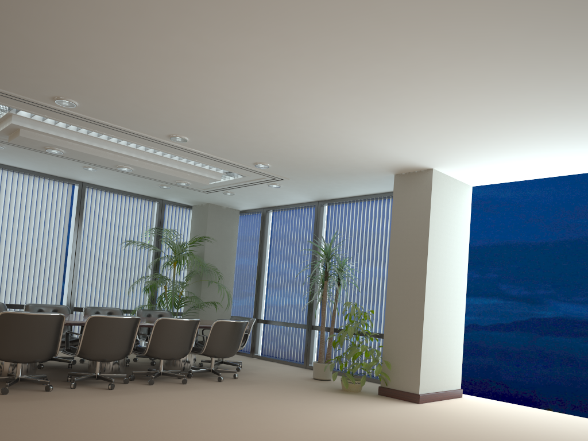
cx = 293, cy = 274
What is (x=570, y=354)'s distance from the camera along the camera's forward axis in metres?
28.8

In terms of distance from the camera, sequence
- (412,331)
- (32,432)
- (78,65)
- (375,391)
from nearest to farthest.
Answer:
(32,432) < (78,65) < (412,331) < (375,391)

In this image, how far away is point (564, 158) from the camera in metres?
5.79

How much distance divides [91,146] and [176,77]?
2.56 meters

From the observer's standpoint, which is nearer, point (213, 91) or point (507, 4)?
point (507, 4)

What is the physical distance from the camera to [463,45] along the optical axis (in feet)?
11.6

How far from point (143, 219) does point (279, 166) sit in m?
4.16

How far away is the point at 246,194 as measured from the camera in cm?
914

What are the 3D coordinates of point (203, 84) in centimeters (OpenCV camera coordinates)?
(-81, -170, 454)

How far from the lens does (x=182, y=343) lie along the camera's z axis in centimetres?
648

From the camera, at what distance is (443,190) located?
6.80 m

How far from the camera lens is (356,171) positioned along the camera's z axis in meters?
7.03

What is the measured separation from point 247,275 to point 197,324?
13.7ft

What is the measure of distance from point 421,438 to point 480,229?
1130 inches

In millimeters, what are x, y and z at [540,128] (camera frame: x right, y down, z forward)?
(2421, -1428, 4971)

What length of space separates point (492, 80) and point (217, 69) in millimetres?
2233

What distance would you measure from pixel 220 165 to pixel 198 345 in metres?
2.91

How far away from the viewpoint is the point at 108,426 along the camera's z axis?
4266 mm

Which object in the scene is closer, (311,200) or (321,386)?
(321,386)

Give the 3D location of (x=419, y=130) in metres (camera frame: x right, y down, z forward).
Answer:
(1.31, -1.50, 5.27)

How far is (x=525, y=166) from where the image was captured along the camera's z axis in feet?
20.4

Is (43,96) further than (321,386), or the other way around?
(321,386)

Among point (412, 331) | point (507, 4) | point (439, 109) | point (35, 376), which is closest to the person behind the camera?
point (507, 4)
